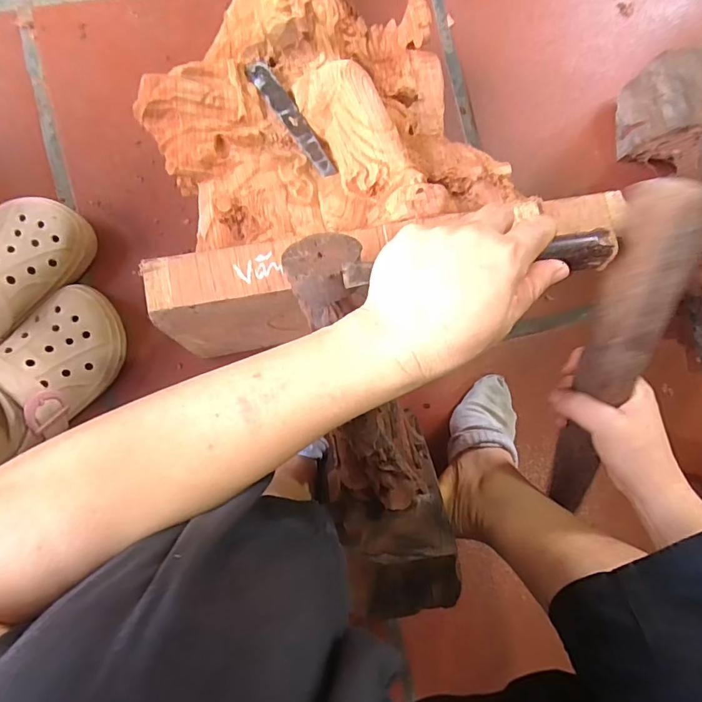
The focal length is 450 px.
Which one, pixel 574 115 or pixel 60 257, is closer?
pixel 60 257

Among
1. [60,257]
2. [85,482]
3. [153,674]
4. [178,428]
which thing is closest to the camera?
[153,674]

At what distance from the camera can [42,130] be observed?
1.749 feet

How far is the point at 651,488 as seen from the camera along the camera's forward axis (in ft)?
1.128

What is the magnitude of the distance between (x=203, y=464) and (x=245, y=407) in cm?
3.0

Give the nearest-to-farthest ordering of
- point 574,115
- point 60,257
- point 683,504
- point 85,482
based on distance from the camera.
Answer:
1. point 85,482
2. point 683,504
3. point 60,257
4. point 574,115

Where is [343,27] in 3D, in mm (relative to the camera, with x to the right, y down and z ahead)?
(-8, -350, 490)

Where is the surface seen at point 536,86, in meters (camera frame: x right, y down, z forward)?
(0.260, -0.370, 0.635)

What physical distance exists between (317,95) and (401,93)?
11.3 centimetres

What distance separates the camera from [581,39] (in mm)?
635

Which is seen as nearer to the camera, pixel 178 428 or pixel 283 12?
pixel 178 428

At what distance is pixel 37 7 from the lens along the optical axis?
53.6 cm

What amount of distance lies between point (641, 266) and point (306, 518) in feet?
0.872

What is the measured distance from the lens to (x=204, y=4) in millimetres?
559

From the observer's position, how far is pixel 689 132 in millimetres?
549

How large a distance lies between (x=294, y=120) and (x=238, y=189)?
0.086 metres

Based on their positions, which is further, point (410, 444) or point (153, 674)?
point (410, 444)

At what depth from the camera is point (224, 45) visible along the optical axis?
453 millimetres

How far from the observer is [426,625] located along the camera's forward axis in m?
0.581

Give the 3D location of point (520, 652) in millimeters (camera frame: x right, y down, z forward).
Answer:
(215, 381, 575)

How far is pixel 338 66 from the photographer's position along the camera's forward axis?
1.284ft

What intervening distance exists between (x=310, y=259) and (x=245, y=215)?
0.157 m

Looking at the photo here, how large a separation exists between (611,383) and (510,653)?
0.426 metres
